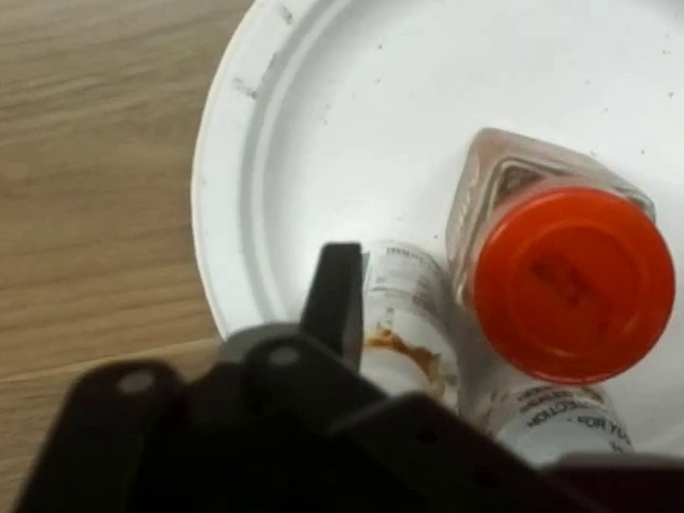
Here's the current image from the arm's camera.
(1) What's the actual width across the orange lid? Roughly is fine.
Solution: 4 cm.
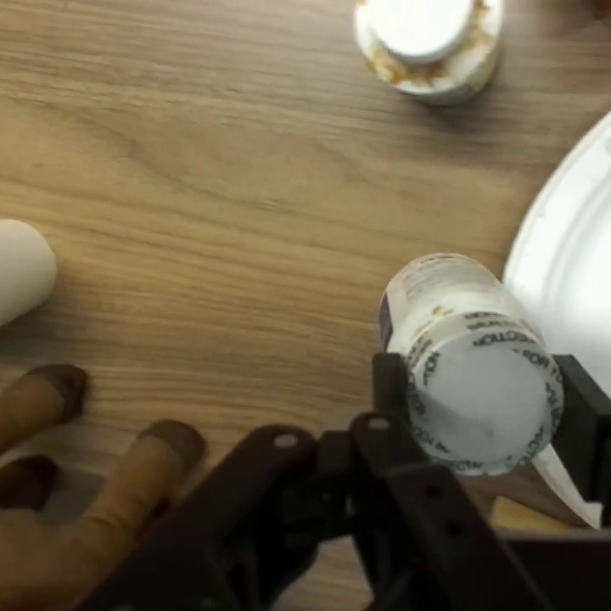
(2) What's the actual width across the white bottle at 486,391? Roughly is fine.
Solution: 3 cm.
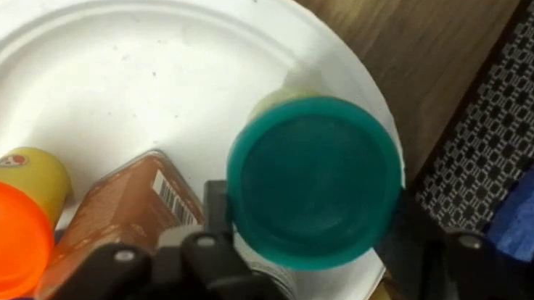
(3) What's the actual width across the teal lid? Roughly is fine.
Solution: 5 cm.
